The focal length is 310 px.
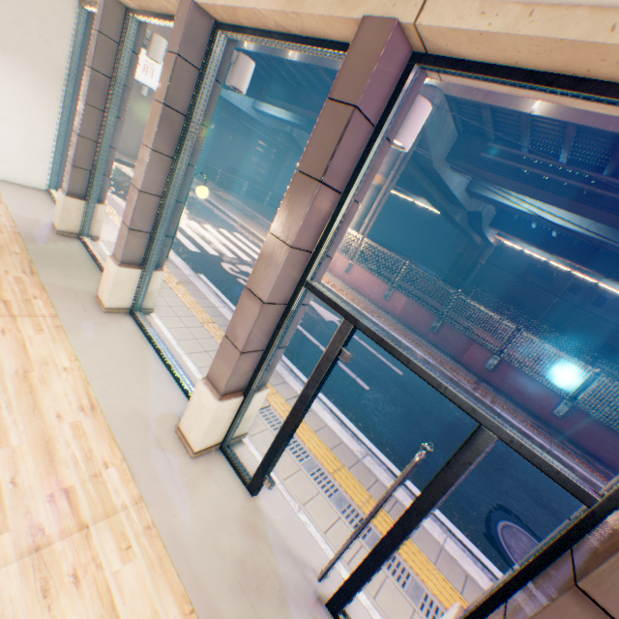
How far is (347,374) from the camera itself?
7.27 metres

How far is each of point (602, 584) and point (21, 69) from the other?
11206 mm

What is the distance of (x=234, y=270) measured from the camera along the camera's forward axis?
32.7ft

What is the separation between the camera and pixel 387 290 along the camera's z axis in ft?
43.5

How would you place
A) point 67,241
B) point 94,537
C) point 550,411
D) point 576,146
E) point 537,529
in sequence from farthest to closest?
point 576,146, point 550,411, point 67,241, point 537,529, point 94,537

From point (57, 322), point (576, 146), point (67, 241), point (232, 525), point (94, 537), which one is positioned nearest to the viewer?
point (94, 537)

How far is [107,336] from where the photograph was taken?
444cm

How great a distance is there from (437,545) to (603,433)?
8.99 metres

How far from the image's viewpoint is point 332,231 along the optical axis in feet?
9.01

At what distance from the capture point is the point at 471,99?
1342 cm

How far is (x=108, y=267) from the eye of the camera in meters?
4.77

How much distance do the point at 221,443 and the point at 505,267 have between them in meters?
54.4

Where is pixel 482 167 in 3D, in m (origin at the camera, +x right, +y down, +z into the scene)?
(9.04, -7.42, 16.20)

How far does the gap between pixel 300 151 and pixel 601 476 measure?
4514cm

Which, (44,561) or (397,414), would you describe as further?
(397,414)

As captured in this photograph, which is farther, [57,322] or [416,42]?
[57,322]

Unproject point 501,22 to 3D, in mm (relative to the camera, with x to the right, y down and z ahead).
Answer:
(1086, -1621, 1750)

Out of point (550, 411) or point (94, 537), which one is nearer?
point (94, 537)

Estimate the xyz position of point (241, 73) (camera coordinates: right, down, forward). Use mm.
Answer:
(-954, -3293, 4328)

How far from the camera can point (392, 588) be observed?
3152 millimetres

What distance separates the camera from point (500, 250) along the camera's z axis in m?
48.0

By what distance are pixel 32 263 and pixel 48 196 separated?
3.89m

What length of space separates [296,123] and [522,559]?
35264 millimetres
